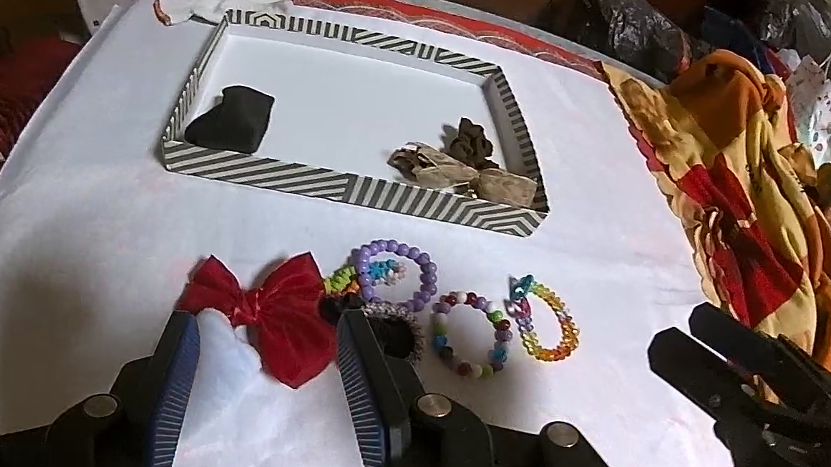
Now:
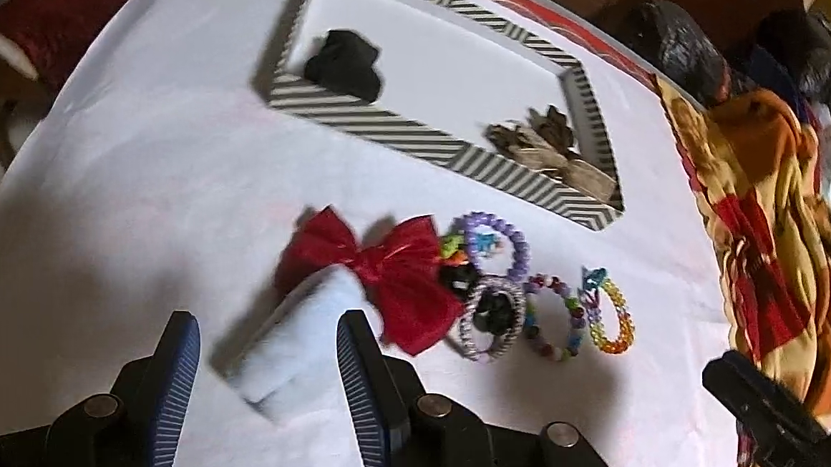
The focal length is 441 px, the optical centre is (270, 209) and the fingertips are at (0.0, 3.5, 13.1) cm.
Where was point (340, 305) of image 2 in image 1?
[217, 348]
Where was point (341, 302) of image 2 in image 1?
[218, 346]
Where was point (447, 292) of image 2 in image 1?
[327, 326]
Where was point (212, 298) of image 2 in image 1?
[117, 349]
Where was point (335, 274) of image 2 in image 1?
[207, 320]
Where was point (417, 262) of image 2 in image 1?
[297, 300]
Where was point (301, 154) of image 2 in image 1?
[197, 211]
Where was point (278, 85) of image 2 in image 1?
[167, 150]
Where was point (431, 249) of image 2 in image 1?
[313, 285]
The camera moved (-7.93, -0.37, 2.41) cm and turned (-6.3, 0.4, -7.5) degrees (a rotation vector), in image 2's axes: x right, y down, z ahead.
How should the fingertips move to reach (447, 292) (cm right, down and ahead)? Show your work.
Match in image 1: (327, 326)
Lens distortion: too large to triangulate
Estimated depth ~ 24.2 cm
Right of the camera ~ 10.4 cm
Down from the camera ~ 4.9 cm
From the fingertips = (right, down, depth) - fingertips = (10.4, 4.9, 24.2) - (0.0, 3.5, 13.1) = (10.4, 1.4, 11.1) cm
Between the fingers? no
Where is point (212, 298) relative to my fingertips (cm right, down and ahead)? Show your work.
Match in image 1: (117, 349)
Lens distortion: too large to triangulate
Estimated depth ~ 25.0 cm
Right of the camera = (x - centre x) * depth / focal length = (212 - 270) * 25.0 / 441 = -3.3 cm
Down from the camera = (y - centre y) * depth / focal length = (298 - 209) * 25.0 / 441 = 5.0 cm
From the fingertips = (right, down, depth) - fingertips = (-3.3, 5.0, 25.0) - (0.0, 3.5, 13.1) = (-3.3, 1.5, 11.9) cm
Between the fingers? no
